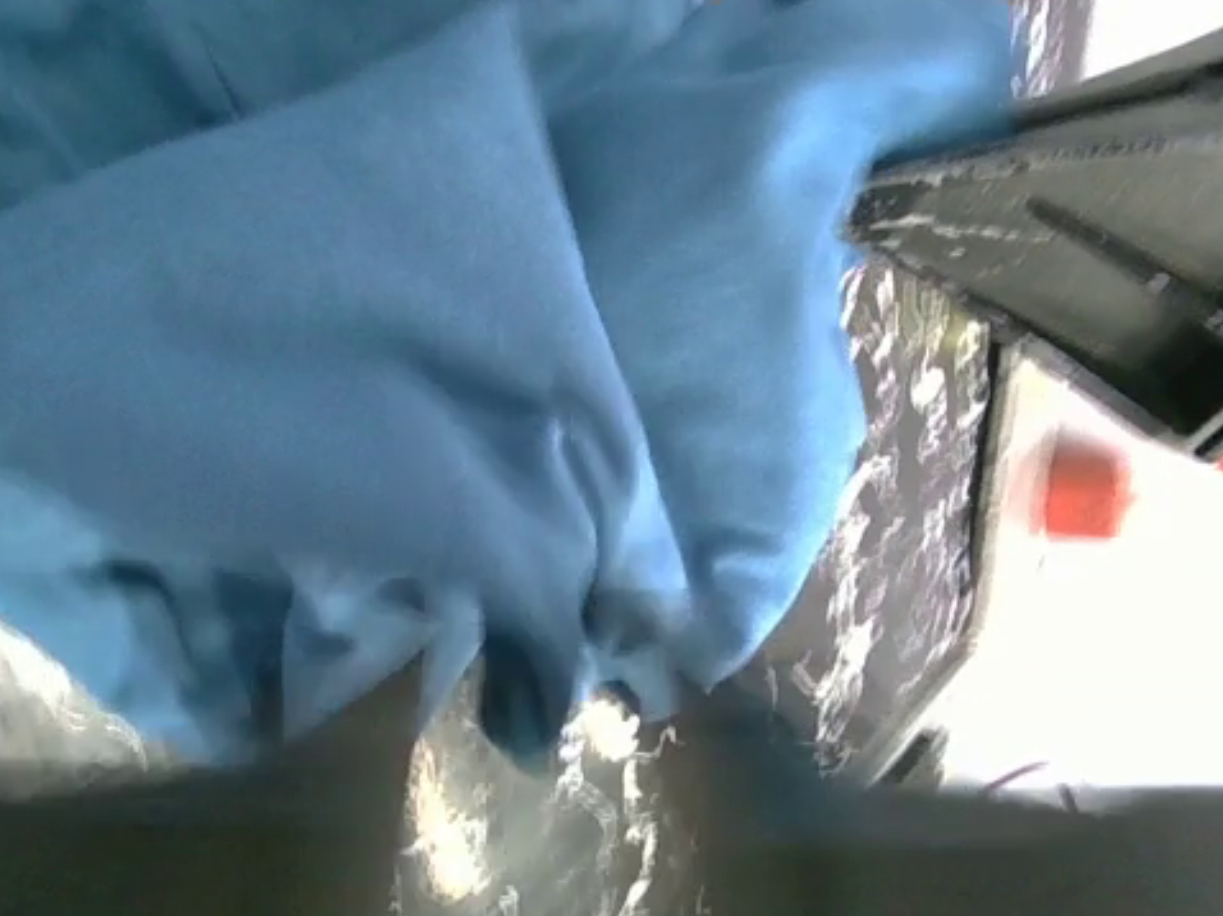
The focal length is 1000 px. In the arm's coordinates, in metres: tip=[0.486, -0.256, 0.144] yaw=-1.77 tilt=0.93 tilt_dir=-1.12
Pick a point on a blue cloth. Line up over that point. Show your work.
Blue cloth: pixel (292, 257)
Where the gripper would land: (544, 592)
Error right in the picture ≈ -0.006 m
Error up in the picture ≈ 0.045 m
Picture right, in the arm's axes = (cos(yaw), sin(yaw)) = (cos(-1.77), sin(-1.77)) = (-0.198, -0.980)
Picture up, in the arm's axes = (-sin(yaw), cos(yaw)) = (0.980, -0.198)
Move = error right × picture right + error up × picture up = -0.006 × (-0.198, -0.980) + 0.045 × (0.980, -0.198) = (0.045, -0.003) m
Goal = tip + move = (0.486, -0.256) + (0.045, -0.003) = (0.531, -0.259) m
Length of the move = √(0.045² + (-0.003)²) = 0.045 m
Already lined up (within 0.02 m)? 0.045 ≥ 0.02, so no
